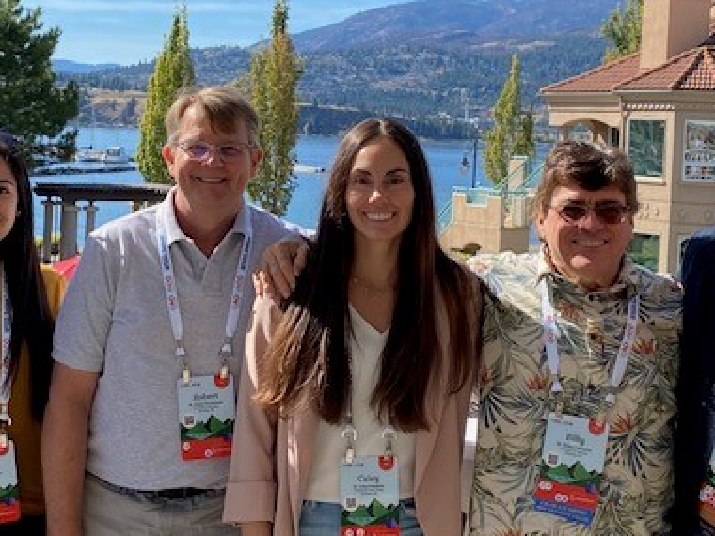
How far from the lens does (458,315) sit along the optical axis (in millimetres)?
2188

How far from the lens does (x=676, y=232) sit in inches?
1001

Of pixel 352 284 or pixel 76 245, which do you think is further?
pixel 76 245

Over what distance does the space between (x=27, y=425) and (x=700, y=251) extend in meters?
1.58

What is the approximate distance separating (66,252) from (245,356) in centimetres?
648

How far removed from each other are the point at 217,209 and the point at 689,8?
91.1 feet

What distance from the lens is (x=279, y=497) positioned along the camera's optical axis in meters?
2.13

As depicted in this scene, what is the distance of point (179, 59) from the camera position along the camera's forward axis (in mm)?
29087

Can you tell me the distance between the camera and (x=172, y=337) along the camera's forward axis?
2.26 metres

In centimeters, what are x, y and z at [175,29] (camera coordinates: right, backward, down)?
(-518, -2881, -681)

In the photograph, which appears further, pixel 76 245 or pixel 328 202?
pixel 76 245

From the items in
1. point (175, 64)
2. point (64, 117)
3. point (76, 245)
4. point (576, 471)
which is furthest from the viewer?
point (64, 117)

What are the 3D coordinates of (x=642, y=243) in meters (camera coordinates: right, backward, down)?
(7.26, -26.41, -0.64)

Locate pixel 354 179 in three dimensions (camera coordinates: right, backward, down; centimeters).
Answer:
(-1, -213, -18)

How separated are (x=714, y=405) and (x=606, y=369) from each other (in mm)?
219

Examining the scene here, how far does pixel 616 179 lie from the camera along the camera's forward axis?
2.17 meters

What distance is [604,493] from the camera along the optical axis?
2159mm

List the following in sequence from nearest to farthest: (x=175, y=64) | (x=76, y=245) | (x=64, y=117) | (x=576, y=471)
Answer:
1. (x=576, y=471)
2. (x=76, y=245)
3. (x=175, y=64)
4. (x=64, y=117)

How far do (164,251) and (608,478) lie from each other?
1065mm

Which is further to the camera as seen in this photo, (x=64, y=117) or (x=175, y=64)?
(x=64, y=117)

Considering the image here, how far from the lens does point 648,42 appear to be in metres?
27.2

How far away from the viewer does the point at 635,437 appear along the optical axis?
7.12 feet

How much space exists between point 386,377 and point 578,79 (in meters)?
28.0
